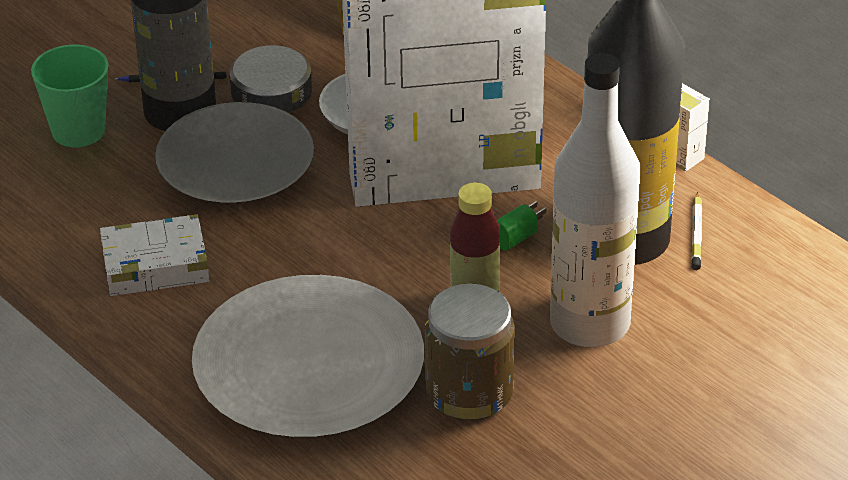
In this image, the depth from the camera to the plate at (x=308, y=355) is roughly 2.20 meters.
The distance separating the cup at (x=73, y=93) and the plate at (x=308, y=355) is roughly 0.39 meters.
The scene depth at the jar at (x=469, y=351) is 2.09 meters.
